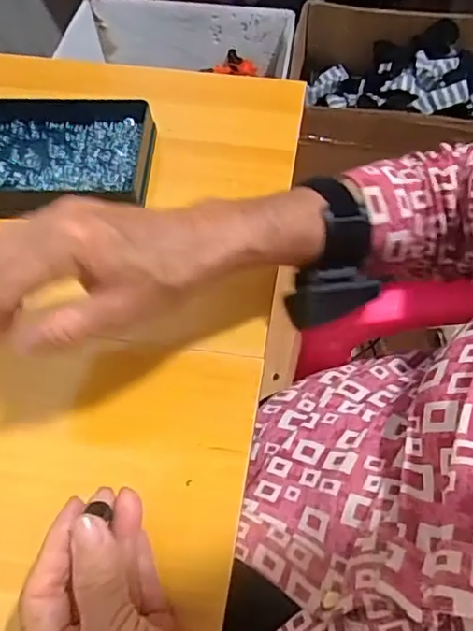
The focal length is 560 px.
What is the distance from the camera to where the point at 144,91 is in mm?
534

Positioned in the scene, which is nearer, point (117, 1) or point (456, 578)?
point (456, 578)

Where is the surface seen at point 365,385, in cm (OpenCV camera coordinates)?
(9.3, 4.9, 39.7)

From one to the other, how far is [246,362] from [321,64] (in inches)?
33.70

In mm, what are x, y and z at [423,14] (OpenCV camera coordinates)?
(332, -533, 939)

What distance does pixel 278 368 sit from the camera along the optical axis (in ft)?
3.03

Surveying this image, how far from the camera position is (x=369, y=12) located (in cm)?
94.6

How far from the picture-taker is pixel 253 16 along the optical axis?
3.227 feet

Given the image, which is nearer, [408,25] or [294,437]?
[294,437]

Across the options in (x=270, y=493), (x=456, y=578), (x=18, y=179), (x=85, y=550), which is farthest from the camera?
(x=18, y=179)

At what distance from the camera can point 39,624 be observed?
0.28 meters

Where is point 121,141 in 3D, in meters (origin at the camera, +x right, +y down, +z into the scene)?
(-0.101, -0.155, 0.495)

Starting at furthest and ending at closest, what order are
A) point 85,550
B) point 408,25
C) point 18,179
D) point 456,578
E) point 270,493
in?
point 408,25, point 18,179, point 270,493, point 85,550, point 456,578

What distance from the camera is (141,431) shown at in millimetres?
376

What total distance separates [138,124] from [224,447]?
0.977ft

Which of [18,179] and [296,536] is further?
[18,179]

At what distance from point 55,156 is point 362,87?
0.72m

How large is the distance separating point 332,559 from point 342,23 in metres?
0.93

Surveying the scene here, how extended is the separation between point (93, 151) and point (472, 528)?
0.41m

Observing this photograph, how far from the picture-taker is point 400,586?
0.26 metres

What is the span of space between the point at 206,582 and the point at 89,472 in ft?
0.32

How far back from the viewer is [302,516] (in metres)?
0.34

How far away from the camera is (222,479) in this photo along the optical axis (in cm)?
36.3
